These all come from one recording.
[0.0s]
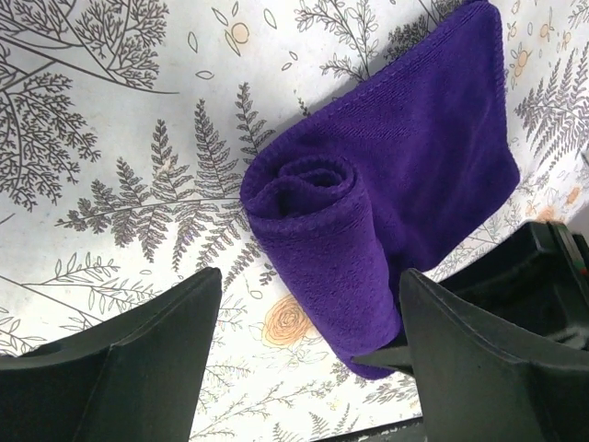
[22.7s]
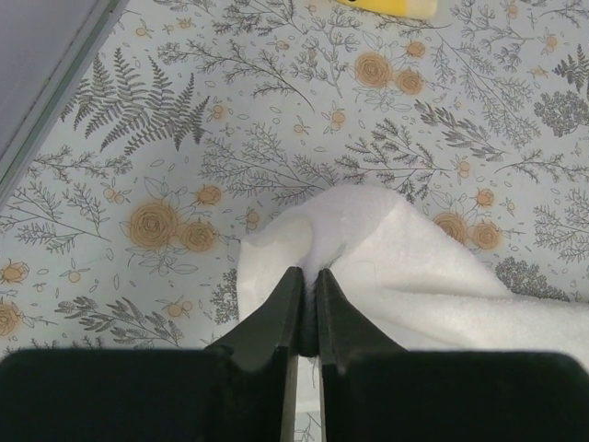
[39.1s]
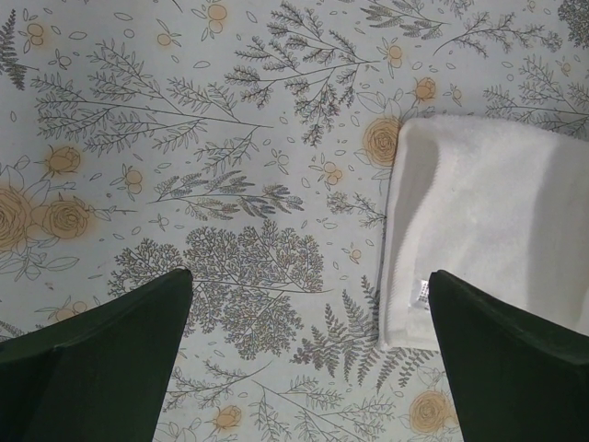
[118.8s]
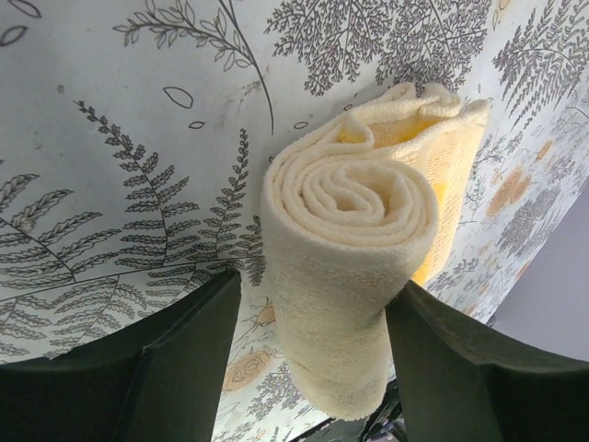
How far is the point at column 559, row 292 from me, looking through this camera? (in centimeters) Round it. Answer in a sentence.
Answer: Along the camera's viewing axis, the point at column 559, row 292 is 65cm out.
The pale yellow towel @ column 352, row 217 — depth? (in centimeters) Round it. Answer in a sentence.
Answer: The distance between the camera and the pale yellow towel @ column 352, row 217 comes out to 11cm.
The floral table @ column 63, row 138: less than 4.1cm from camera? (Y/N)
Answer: N
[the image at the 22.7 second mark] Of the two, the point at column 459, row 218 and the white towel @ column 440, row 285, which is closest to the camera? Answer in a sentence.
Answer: Depth-wise, of the point at column 459, row 218 and the white towel @ column 440, row 285, the nearer is the white towel @ column 440, row 285.
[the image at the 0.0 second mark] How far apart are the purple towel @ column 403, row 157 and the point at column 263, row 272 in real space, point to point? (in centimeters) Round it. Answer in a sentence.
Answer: A straight line from the purple towel @ column 403, row 157 to the point at column 263, row 272 would be 10cm long.
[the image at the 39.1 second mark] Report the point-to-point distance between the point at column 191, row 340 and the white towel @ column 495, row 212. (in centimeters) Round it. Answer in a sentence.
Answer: The vector from the point at column 191, row 340 to the white towel @ column 495, row 212 has a length of 27cm.
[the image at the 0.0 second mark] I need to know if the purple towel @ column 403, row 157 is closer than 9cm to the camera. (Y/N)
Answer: N
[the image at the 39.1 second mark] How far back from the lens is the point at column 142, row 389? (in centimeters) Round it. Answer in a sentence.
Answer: The range from the camera to the point at column 142, row 389 is 11cm.
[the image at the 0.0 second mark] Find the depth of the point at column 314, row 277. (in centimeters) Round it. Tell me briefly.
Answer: The point at column 314, row 277 sits 17cm from the camera.
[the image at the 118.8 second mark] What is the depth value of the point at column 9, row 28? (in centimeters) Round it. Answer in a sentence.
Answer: The point at column 9, row 28 appears at a camera distance of 7cm.
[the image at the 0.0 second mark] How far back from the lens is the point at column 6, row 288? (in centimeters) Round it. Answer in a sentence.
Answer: The distance between the lens and the point at column 6, row 288 is 15cm.
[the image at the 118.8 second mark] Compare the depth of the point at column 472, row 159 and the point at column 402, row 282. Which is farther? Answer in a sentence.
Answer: Of the point at column 472, row 159 and the point at column 402, row 282, the camera is farther from the point at column 472, row 159.
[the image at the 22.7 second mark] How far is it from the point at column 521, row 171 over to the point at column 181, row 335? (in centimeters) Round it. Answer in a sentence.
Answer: The vector from the point at column 521, row 171 to the point at column 181, row 335 has a length of 37cm.
